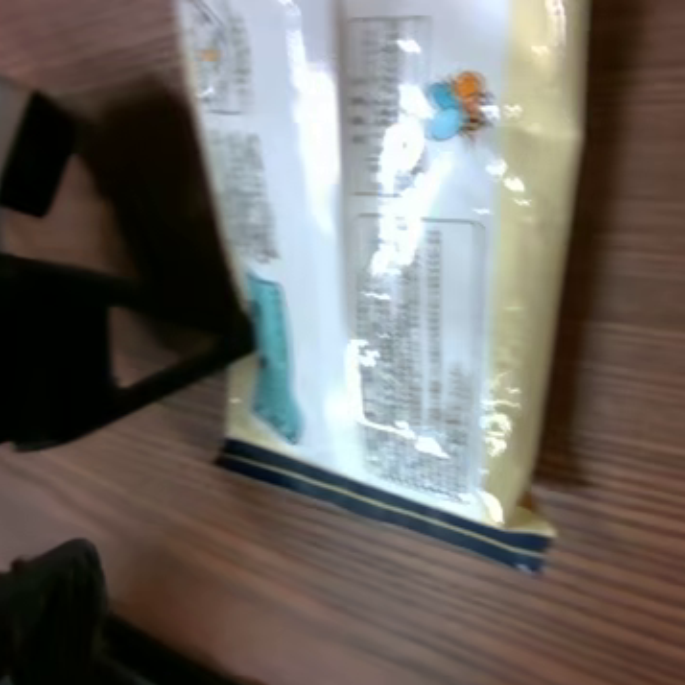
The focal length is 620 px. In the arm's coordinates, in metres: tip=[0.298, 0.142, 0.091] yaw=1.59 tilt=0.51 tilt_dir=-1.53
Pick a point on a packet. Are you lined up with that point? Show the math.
Packet: at (390, 108)
Spot straight below the gripper: (584, 331)
Error right in the picture ≈ -0.047 m
Error up in the picture ≈ 0.059 m
Picture right, in the arm's axes = (cos(yaw), sin(yaw)) = (cos(1.59), sin(1.59)) = (-0.019, 1.000)
Picture up, in the arm's axes = (-sin(yaw), cos(yaw)) = (-1.000, -0.019)
Move = error right * picture right + error up * picture up = -0.047 * (-0.019, 1.000) + 0.059 * (-1.000, -0.019) = (-0.058, -0.048) m
Goal = tip + move = (0.298, 0.142) + (-0.058, -0.048) = (0.240, 0.094) m
Length of the move = sqrt((-0.058)^2 + (-0.048)^2) = 0.075 m
Lined up (within 0.02 m)? 0.075 >= 0.02, so no
